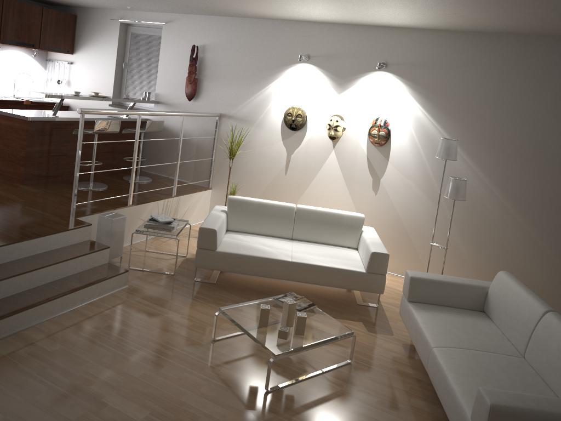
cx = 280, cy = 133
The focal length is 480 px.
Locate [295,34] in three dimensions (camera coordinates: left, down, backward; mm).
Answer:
(-182, -1248, -6025)

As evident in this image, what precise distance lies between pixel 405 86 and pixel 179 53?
325cm

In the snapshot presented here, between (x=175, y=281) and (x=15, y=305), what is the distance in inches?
56.7

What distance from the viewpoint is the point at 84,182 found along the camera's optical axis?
594 centimetres

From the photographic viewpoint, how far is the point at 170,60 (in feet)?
22.7

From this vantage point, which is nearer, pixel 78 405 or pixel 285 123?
pixel 78 405

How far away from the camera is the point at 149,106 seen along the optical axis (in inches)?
287

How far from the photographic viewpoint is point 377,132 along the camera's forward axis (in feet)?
18.1

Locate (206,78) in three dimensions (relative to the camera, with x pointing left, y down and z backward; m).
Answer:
(1.03, -0.76, -6.64)

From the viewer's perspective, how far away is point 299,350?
3176mm

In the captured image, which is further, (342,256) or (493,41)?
(493,41)

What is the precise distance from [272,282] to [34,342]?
7.30 feet

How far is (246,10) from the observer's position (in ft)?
18.8

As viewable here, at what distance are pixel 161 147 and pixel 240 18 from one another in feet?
7.23

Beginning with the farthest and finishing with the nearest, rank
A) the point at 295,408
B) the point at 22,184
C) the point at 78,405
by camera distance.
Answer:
the point at 22,184 → the point at 295,408 → the point at 78,405

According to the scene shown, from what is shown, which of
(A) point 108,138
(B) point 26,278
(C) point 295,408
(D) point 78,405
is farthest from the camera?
(A) point 108,138

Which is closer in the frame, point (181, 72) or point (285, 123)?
point (285, 123)

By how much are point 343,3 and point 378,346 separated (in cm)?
301

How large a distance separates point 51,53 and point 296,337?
6.75m

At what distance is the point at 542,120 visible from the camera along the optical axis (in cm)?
482

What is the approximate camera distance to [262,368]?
3.31 meters

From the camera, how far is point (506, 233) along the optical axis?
16.4 ft

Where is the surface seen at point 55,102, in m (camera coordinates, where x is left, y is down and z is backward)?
(3.61, -0.50, -7.69)
